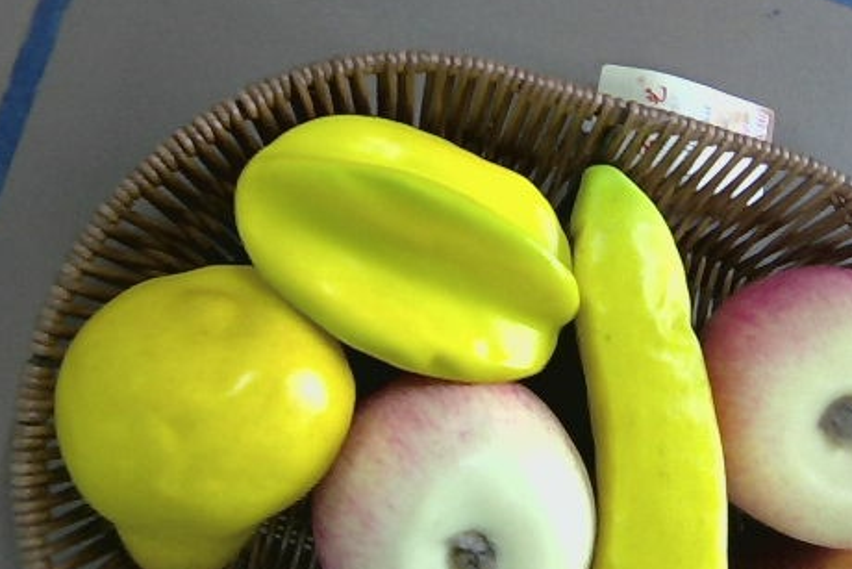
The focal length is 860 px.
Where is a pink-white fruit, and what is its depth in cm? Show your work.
Location: (834, 364)
Endpoints: (832, 267), (832, 545)
Apparent size = 545 − 267 = 278 px
Physical size ≈ 7.9 cm
Depth = focal length × physical size ÷ apparent size = 860 × 7.9 ÷ 278 = 24.4 cm
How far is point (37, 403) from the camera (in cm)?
23.9
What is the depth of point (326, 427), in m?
0.222
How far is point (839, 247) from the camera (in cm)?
28.4
